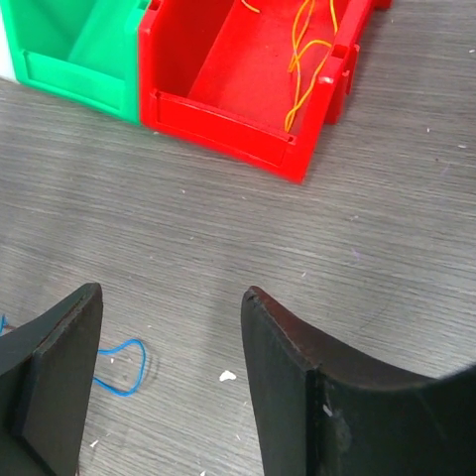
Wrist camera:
Is the claw left of the red bin at x=213, y=117? Return a boolean.
Answer:
true
The camera is staying still. Which way should the bins at x=79, y=74 move so it's centred from side to side in the photo?
Answer:
right
